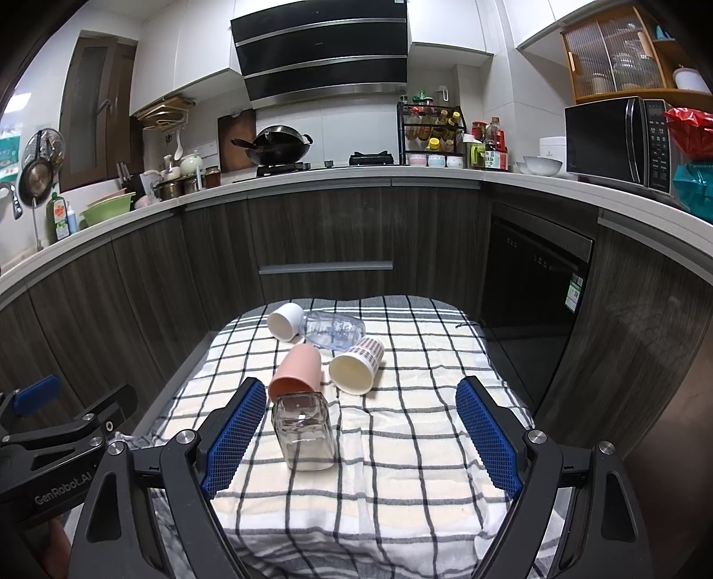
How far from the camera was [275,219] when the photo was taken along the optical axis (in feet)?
3.469

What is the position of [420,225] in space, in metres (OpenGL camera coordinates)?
(0.233, 0.325, -1.045)

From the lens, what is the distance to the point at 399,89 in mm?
1149

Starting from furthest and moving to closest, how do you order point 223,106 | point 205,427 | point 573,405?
1. point 223,106
2. point 573,405
3. point 205,427

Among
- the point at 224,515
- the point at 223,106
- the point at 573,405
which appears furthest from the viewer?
the point at 223,106

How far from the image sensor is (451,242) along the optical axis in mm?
1065

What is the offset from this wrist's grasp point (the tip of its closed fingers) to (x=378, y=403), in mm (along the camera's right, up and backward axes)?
(24, -111, -273)

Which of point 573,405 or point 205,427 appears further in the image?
point 573,405

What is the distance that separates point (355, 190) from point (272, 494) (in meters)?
0.998

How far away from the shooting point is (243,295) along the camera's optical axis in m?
1.232

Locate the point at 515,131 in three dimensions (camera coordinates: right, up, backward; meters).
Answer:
(0.664, 0.758, -0.863)

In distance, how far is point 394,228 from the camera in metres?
1.057

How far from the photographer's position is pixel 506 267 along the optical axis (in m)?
0.883

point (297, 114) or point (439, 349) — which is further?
point (297, 114)

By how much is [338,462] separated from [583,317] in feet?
1.858

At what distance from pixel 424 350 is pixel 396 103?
1436 mm

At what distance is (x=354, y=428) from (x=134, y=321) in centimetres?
97.1

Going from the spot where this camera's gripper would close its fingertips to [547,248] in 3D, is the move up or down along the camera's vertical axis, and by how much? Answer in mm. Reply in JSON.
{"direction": "up", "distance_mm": 191}

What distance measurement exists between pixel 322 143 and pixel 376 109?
0.373m

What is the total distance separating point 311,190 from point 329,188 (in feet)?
0.240

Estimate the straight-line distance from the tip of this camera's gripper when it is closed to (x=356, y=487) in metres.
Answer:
0.228

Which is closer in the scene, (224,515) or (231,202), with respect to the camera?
(224,515)

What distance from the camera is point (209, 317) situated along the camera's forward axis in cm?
130.4

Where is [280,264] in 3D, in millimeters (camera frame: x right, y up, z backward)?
(-351, 184, -1153)

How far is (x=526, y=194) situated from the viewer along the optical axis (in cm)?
67.8

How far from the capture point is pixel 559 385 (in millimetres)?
546

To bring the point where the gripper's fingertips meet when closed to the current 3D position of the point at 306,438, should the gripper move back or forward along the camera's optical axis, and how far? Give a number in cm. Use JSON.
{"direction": "forward", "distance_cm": 14.2}
